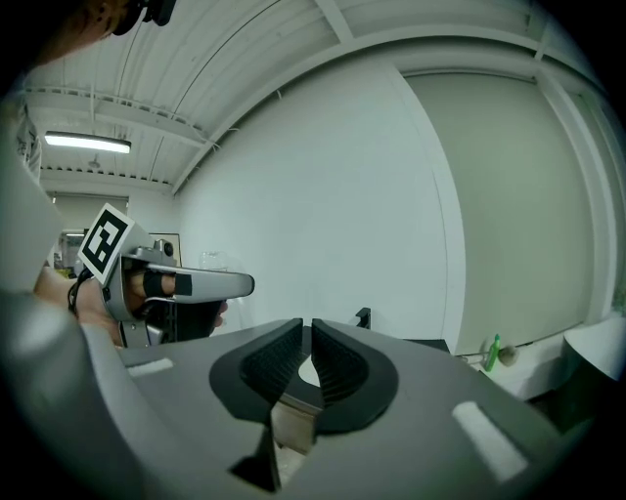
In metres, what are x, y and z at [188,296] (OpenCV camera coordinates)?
(-0.106, 0.042, 0.100)

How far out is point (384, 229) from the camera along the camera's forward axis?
27.68 inches

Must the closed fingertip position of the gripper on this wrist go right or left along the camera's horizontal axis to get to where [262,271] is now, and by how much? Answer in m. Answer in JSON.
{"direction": "left", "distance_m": 0.402}

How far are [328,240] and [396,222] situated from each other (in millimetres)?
387

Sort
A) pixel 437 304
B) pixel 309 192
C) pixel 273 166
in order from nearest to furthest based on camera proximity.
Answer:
pixel 437 304 → pixel 309 192 → pixel 273 166

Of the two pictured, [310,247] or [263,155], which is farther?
[263,155]

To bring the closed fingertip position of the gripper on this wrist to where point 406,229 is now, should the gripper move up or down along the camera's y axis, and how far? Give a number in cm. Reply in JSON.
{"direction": "up", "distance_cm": 14.0}

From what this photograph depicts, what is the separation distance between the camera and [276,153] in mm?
1061

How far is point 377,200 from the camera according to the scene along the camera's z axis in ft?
2.35

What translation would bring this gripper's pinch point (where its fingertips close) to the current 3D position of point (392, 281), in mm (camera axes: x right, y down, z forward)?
(409, 120, 582)

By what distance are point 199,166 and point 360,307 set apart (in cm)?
304.7

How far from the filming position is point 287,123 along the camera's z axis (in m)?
1.01

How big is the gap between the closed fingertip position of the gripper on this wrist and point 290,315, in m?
1.02

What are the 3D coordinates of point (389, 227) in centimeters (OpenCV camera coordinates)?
(38.3, -10.4, 69.0)

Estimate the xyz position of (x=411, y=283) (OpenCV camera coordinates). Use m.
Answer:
(0.483, 0.178, 0.643)

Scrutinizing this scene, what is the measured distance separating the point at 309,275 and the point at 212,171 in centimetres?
194.8

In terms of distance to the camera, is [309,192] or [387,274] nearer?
[387,274]

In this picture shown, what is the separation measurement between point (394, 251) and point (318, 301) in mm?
540

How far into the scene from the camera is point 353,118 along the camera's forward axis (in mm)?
742

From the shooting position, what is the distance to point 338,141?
2.628 feet

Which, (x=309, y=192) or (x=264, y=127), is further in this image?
(x=264, y=127)

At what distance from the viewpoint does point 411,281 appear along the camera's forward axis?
0.64 meters

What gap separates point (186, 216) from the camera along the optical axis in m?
2.22

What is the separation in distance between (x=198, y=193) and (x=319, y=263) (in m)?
2.31

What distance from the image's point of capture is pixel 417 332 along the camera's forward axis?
620mm

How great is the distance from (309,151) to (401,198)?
67.1 centimetres

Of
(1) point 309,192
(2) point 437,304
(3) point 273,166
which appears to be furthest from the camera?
(3) point 273,166
